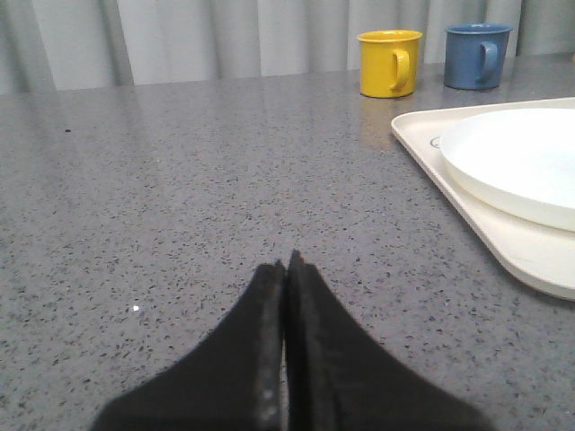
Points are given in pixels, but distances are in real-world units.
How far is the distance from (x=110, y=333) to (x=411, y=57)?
1.484ft

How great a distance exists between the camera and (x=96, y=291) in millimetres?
238

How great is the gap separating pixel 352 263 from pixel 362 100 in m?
0.346

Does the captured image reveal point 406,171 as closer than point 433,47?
Yes

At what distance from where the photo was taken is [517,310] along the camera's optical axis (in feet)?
0.674

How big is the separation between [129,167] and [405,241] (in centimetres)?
25.5

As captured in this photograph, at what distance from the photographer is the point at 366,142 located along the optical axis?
416 mm

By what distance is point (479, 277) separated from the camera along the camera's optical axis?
0.228m

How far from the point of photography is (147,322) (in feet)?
0.699

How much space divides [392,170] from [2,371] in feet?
0.921

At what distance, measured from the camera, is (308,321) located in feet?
0.285

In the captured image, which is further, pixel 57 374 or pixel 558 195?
pixel 558 195

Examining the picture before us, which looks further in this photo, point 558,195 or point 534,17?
point 534,17

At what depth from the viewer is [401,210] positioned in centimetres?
29.6

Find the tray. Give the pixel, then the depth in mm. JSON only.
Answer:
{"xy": [502, 248], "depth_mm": 231}

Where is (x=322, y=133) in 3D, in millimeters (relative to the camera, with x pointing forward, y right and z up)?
(447, 34, 63)

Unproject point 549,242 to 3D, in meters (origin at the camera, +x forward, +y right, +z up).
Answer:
(0.250, 0.147, -0.027)

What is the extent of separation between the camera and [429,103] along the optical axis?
1.688 ft
